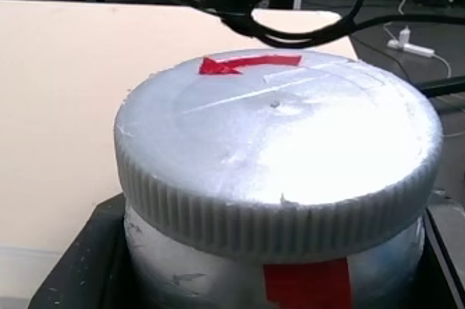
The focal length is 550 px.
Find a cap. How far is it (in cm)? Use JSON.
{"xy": [261, 155], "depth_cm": 8.1}
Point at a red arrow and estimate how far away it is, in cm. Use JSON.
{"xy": [227, 67], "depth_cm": 10.8}
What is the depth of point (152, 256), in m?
0.087
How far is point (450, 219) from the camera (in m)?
0.096
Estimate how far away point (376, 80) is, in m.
0.102
